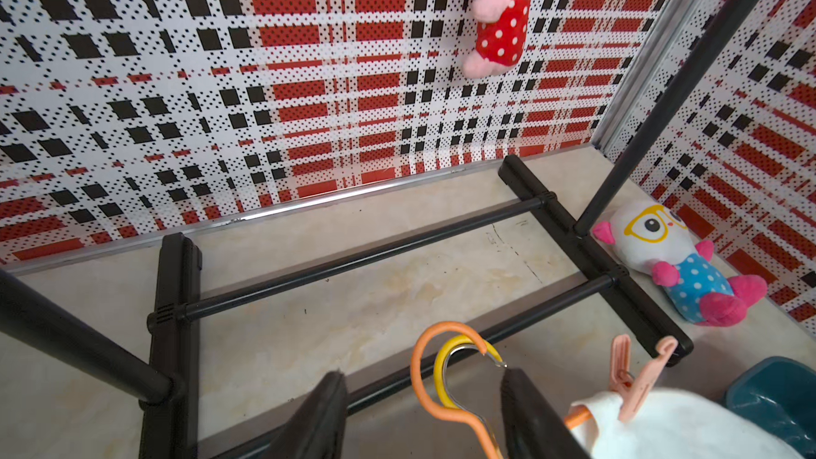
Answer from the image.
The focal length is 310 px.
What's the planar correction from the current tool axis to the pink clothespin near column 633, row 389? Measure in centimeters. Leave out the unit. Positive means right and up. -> [15.1, -11.8]
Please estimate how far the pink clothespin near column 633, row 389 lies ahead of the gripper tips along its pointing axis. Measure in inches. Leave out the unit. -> 3.2
